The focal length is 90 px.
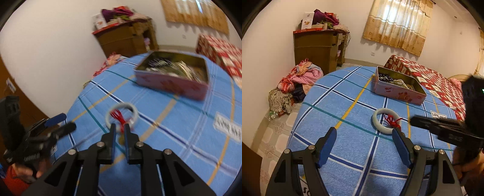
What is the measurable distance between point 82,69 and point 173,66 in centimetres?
116.9

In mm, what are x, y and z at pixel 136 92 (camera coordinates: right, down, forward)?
(47, -26, 236)

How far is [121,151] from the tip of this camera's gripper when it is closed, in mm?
52

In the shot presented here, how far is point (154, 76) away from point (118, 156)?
184 millimetres

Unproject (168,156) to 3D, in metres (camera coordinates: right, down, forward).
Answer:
(0.043, 0.046, 0.061)

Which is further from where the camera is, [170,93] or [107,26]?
[107,26]

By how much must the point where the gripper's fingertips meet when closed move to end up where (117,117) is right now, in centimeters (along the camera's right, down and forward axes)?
(-0.3, -0.6, 6.1)

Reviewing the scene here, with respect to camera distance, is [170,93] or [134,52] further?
[134,52]

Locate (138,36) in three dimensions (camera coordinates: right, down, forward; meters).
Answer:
(0.275, -0.887, 0.975)

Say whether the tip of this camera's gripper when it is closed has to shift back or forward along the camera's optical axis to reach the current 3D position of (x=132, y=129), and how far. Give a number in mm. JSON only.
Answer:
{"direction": "forward", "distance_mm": 43}

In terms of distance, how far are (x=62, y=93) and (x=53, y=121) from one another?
100.7 cm

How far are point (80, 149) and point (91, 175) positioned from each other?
14.4 centimetres

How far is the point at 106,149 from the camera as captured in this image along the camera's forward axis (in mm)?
77

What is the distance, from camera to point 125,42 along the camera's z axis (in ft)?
3.286

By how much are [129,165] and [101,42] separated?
1499mm

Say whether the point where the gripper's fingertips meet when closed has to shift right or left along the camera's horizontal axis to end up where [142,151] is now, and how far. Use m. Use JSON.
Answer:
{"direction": "right", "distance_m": 0.019}

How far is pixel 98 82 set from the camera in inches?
12.75

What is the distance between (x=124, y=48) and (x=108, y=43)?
0.855 ft

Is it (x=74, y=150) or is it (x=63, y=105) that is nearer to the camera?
(x=74, y=150)

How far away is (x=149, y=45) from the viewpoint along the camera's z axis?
1.554 metres

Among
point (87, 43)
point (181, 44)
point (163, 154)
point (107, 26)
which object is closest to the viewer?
point (163, 154)

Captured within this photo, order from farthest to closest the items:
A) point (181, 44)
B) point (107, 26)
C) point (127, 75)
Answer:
point (181, 44) → point (107, 26) → point (127, 75)

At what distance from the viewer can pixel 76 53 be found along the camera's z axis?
100.2 centimetres

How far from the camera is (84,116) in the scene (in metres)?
0.235

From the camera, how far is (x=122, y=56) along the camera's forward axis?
1.215 m

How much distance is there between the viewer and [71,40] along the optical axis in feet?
2.840

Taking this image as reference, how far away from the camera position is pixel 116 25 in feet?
2.750
